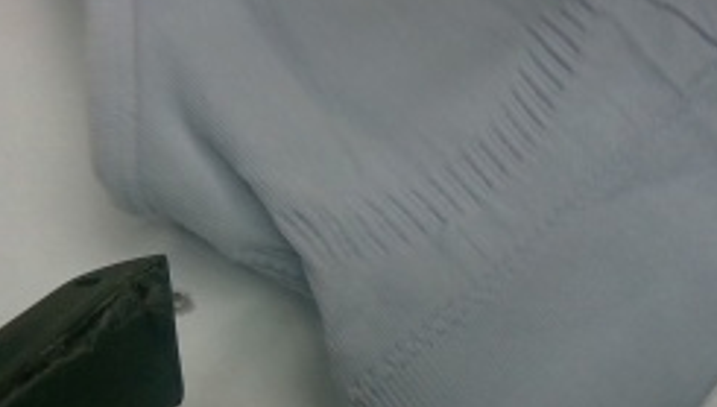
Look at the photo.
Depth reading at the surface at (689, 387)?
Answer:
The range from the camera to the surface at (689, 387) is 15 cm.
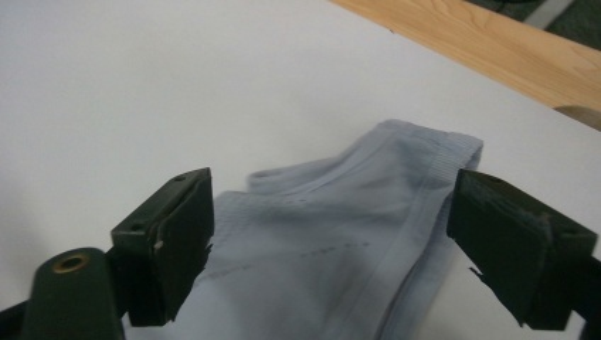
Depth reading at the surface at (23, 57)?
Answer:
The range from the camera to the surface at (23, 57) is 30 cm.
